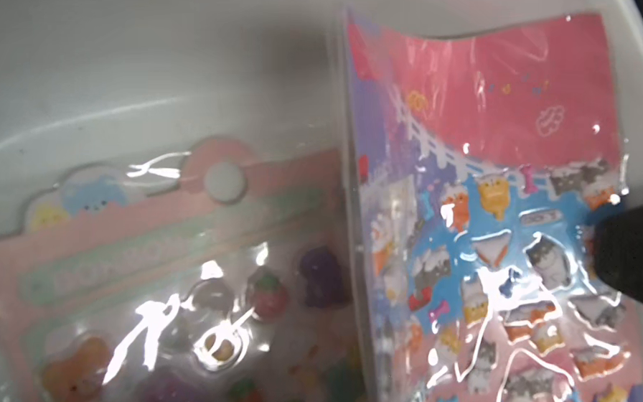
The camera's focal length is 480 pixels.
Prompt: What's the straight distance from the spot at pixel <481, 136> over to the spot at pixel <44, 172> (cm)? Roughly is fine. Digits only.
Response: 9

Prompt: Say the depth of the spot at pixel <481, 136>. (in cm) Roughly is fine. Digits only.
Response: 11

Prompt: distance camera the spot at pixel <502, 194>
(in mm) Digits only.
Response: 113

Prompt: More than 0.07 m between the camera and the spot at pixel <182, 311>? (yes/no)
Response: yes

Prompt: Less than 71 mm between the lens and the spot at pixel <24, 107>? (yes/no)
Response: no

